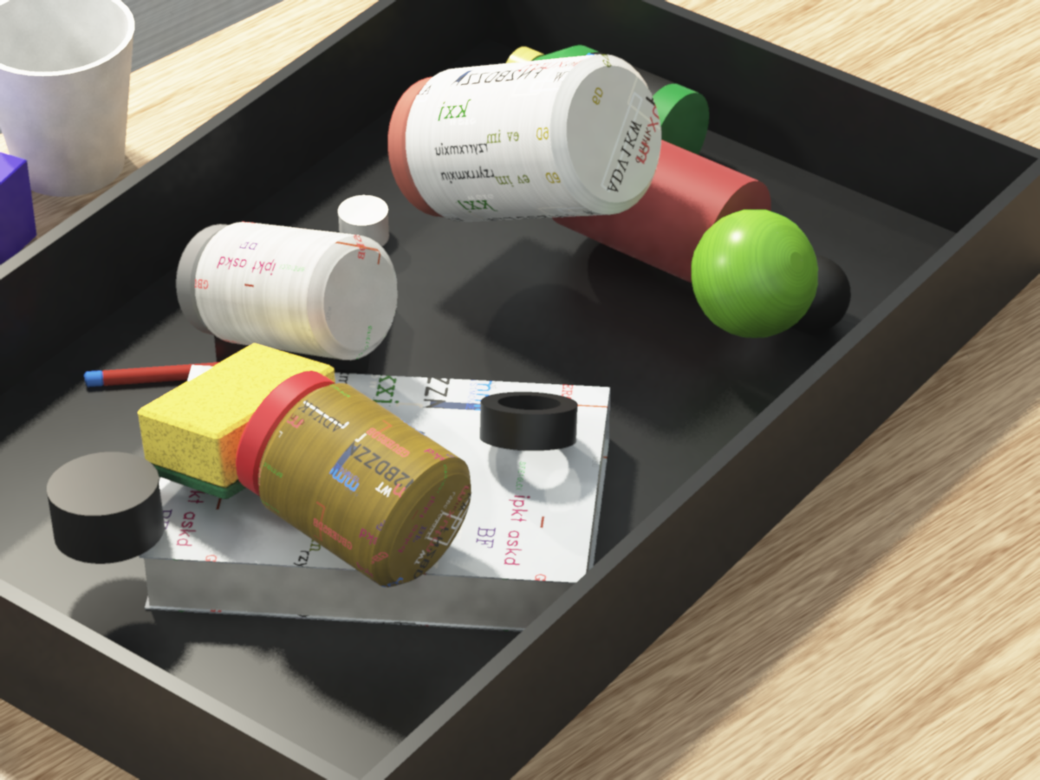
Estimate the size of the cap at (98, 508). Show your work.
Physical span ≈ 5.4 cm
Endpoints: (50, 516), (161, 499)
Span in the image = √((161 - 50)² + (516 - 499)²) = 112 px
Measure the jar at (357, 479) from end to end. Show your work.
Physical span ≈ 11.5 cm
Endpoints: (255, 411), (452, 543)
Span in the image = √((452 - 255)² + (543 - 411)²) = 237 px
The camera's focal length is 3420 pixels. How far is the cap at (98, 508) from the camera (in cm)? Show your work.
Distance = focal length · physical span / span in the image = 3420 · 5.4 / 112 = 164.9 cm
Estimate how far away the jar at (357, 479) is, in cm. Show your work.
Distance = focal length · physical span / span in the image = 3420 · 11.5 / 237 = 165.9 cm
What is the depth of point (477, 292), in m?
1.90
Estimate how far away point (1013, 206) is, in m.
1.84
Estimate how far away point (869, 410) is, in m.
1.79
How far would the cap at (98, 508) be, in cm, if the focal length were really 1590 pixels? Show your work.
Distance = focal length · physical span / span in the image = 1590 · 5.4 / 112 = 76.7 cm
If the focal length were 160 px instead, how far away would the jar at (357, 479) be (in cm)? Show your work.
Distance = focal length · physical span / span in the image = 160 · 11.5 / 237 = 7.8 cm
